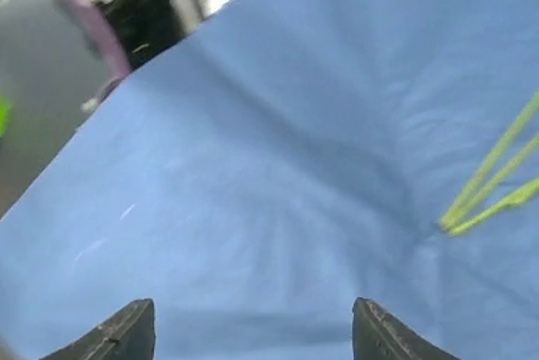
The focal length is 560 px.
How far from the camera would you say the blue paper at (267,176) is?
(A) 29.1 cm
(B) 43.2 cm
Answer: (B)
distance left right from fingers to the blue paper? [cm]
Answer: 0.8 cm right
